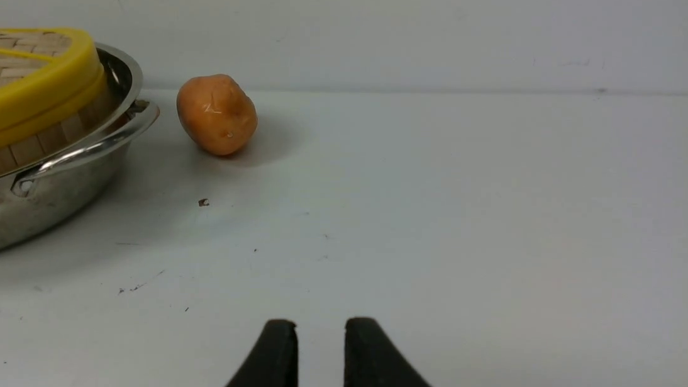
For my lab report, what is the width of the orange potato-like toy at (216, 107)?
7.1cm
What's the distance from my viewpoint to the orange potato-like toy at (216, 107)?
44.5cm
